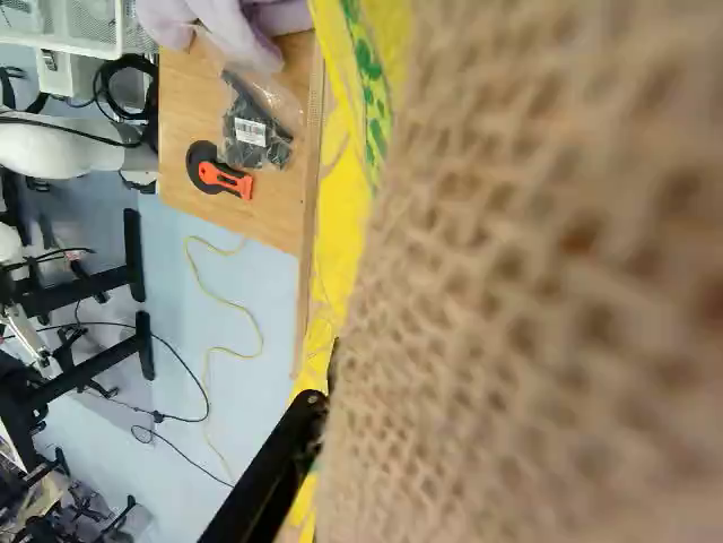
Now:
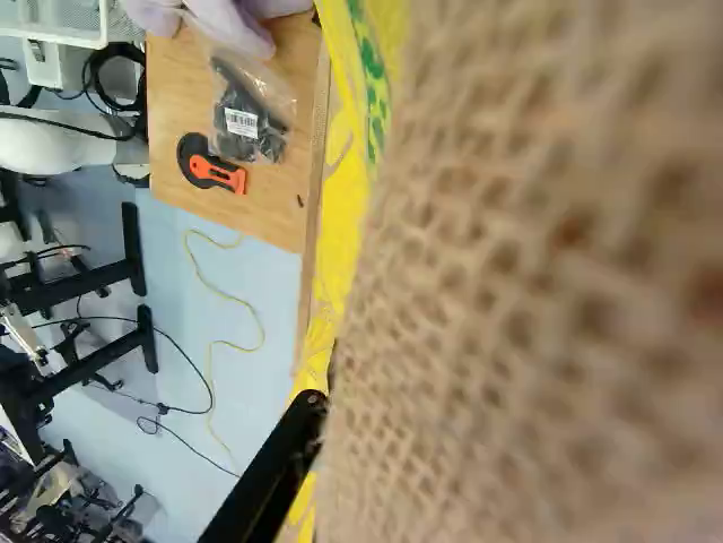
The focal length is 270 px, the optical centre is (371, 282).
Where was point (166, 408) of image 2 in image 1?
[161, 417]
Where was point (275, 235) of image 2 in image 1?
[278, 239]
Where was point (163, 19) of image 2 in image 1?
[177, 33]
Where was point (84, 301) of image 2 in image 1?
[82, 306]
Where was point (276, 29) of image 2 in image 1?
[285, 45]
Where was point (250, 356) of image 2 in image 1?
[248, 363]
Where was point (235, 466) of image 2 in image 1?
[230, 476]
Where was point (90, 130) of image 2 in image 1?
[99, 136]
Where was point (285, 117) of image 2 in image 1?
[292, 126]
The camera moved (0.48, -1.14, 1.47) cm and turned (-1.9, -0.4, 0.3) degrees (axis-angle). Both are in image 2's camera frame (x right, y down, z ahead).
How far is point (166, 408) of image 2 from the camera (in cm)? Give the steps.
In image 1: (161, 417)
Lens distortion: small
Corrected for the turn = (161, 417) rotated by (1.9, 0.4, -0.3) degrees = (168, 406)
Disparity in x = 168 - 166 = 2 px, too small to triangulate
Estimated depth ~ 196.4 cm
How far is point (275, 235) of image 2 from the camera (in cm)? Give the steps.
In image 1: (278, 239)
Lens distortion: small
Corrected for the turn = (278, 239) rotated by (1.9, 0.4, -0.3) degrees = (279, 230)
Disparity in y = 230 - 235 = -5 px, too small to triangulate
Estimated depth ~ 49.1 cm
